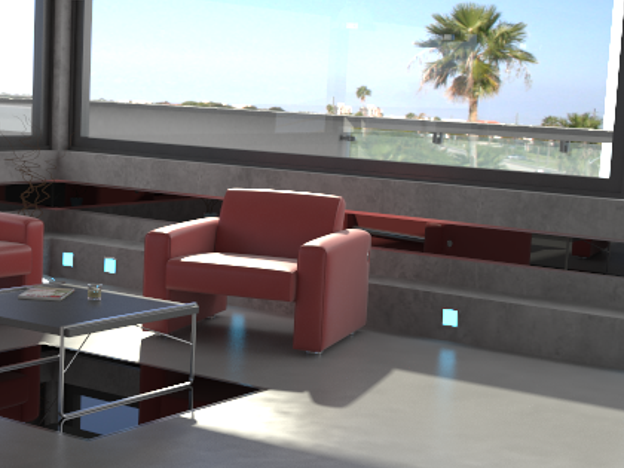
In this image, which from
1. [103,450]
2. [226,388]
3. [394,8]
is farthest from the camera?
[394,8]

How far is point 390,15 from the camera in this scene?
9.26 metres

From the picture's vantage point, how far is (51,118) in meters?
10.8

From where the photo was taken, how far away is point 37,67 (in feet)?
35.0

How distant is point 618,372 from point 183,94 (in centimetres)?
415

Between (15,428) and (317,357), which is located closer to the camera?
(15,428)

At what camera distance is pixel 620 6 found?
8.40 m

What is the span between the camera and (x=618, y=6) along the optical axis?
27.6ft

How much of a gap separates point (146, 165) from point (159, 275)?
244 centimetres

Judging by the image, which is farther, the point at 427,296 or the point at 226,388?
the point at 427,296

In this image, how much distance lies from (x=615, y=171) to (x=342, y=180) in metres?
1.91

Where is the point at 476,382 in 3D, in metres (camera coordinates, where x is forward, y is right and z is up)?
(7.33, 0.90, -0.82)

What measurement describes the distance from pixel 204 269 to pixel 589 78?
9.09 feet

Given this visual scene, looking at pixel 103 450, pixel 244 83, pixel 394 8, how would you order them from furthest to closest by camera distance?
1. pixel 244 83
2. pixel 394 8
3. pixel 103 450

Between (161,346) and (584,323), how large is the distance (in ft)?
8.36

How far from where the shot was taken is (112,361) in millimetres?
7329

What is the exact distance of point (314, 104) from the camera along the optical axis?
31.6ft

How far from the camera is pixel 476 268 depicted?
29.0 ft

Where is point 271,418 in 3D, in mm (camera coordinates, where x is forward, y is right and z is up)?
(6276, -196, -880)

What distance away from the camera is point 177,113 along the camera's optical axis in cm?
1030

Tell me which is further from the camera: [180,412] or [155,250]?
[155,250]

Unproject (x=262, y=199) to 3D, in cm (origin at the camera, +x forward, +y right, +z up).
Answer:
(864, -33, 22)

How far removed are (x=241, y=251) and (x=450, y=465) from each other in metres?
3.23
